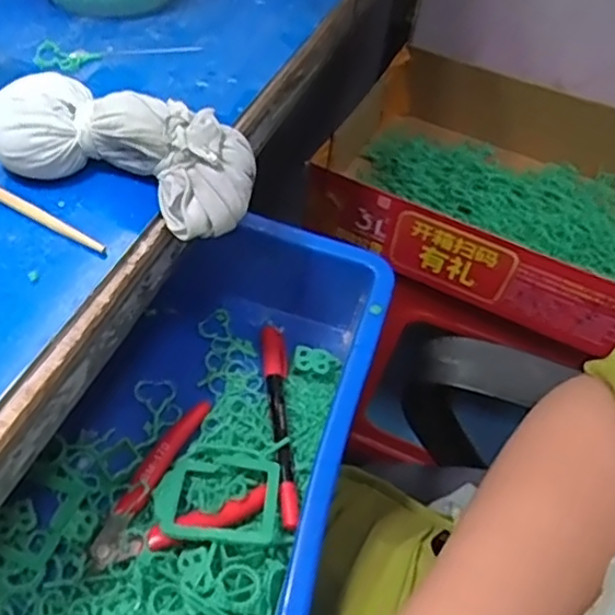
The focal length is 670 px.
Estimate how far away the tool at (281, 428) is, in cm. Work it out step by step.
Edges: (271, 325), (288, 531)
Actual size across the line of sight ≈ 12.9 cm
Apparent size = √((288 − 271)² + (531 − 325)²) = 207 px
Depth = focal length × actual size ÷ apparent size = 670 × 12.9 ÷ 207 = 41.8 cm
